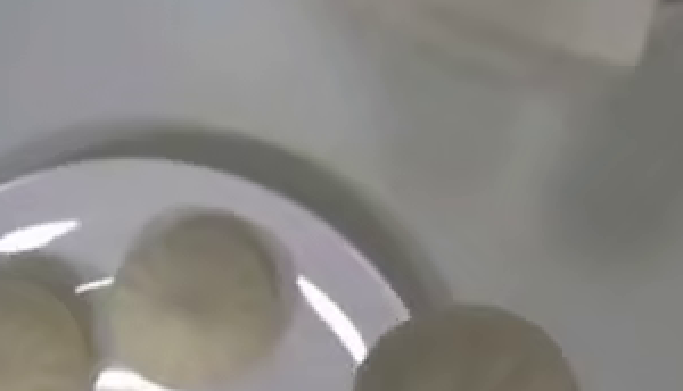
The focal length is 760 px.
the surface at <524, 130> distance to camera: 40.7 centimetres
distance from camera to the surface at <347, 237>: 39.9 centimetres
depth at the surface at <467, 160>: 40.5 centimetres
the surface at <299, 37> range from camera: 41.3 centimetres
